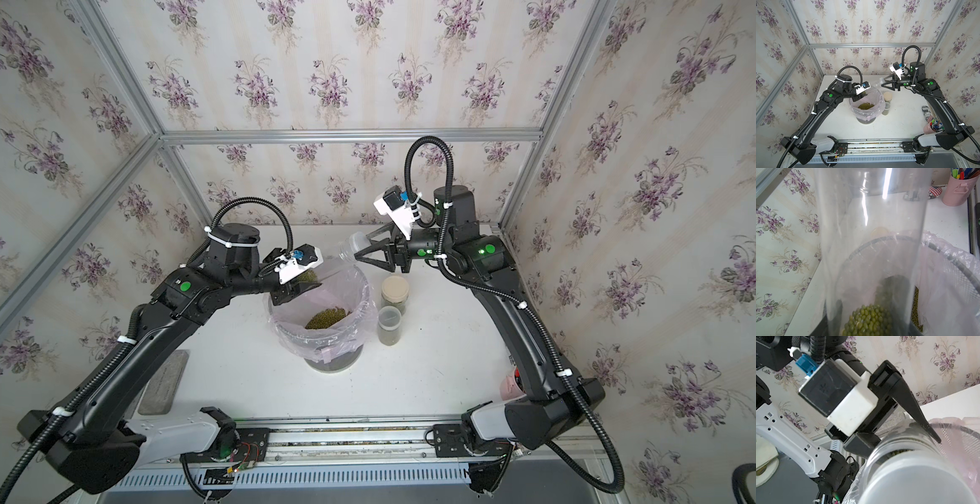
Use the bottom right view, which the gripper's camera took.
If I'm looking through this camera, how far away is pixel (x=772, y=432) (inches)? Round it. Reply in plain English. Measured from the camera, pixel (x=772, y=432) is 19 inches away.
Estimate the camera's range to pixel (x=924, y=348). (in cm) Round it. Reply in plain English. Seen from the camera, pixel (x=924, y=348) lies at a depth of 70 centimetres.
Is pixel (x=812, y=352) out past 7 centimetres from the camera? yes
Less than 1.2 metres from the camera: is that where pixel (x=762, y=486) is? yes
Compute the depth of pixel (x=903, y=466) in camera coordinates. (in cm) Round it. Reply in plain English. Seen from the camera, pixel (x=903, y=466) lies at a depth of 8 centimetres.
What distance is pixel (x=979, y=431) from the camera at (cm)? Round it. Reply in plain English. Looking through the camera, pixel (x=979, y=431) is about 28 centimetres away.
